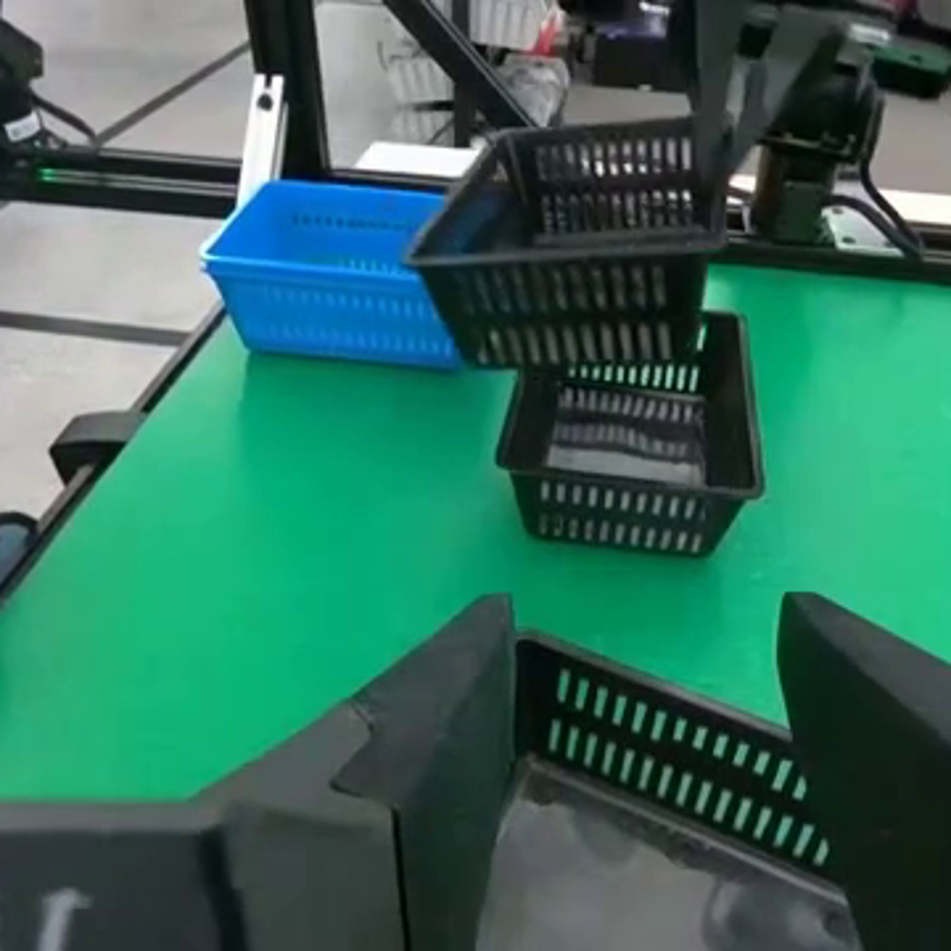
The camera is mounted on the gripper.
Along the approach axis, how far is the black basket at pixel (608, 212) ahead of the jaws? 32.5cm
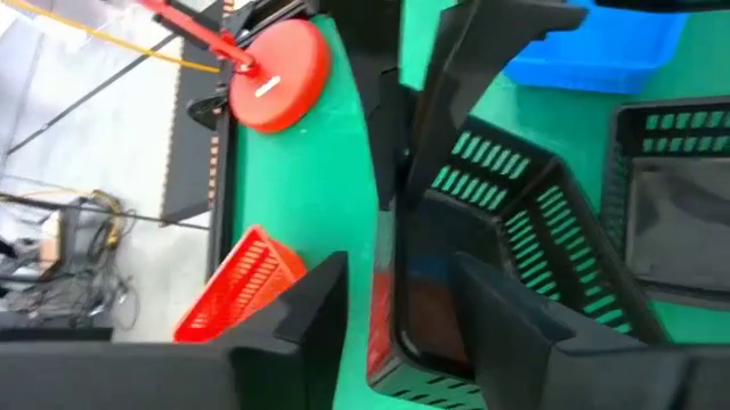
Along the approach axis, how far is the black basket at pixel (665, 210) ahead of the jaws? 12.2cm
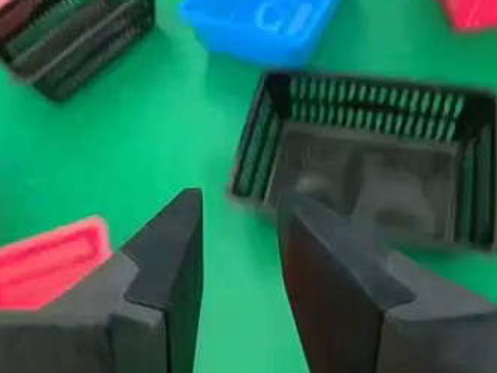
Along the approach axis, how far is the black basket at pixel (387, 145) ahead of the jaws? 23.5cm
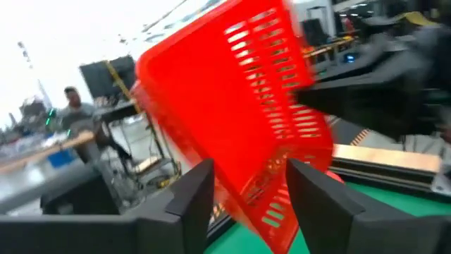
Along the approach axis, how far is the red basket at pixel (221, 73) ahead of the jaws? 8.8cm
